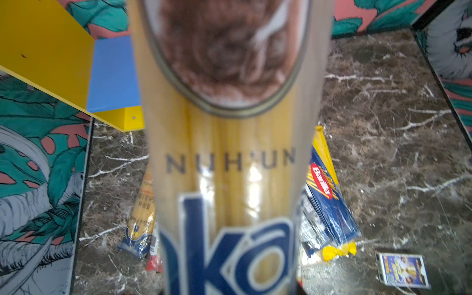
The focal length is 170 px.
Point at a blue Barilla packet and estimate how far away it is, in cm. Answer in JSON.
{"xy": [327, 201], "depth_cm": 38.3}
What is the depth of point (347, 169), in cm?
46.4
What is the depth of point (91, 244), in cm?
44.9
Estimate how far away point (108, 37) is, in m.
0.518
